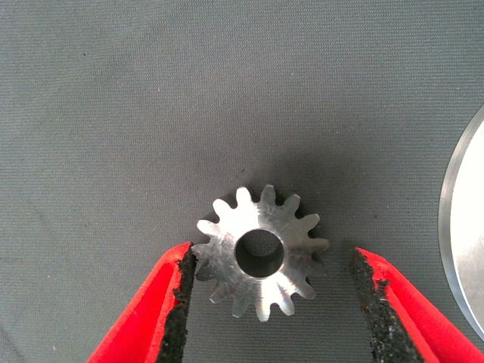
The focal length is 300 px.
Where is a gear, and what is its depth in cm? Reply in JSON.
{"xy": [269, 287], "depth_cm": 8.6}
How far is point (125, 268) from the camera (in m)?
0.12
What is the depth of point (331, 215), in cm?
11.1
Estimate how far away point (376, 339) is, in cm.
7.4
